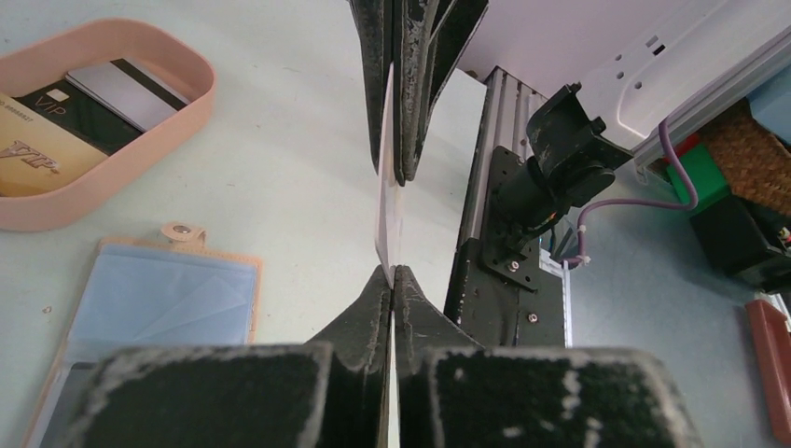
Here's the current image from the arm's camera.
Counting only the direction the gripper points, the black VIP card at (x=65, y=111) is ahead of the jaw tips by 163 millimeters.
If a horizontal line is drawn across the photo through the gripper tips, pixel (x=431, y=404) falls below it.
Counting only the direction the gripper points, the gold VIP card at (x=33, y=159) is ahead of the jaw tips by 111 millimeters.
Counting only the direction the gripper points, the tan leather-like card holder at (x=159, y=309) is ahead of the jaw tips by 37 millimeters.
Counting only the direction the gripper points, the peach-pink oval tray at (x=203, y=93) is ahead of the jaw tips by 219 millimeters.
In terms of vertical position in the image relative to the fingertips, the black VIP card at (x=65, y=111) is further up.
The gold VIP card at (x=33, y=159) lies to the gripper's left.
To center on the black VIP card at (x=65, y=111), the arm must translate left.
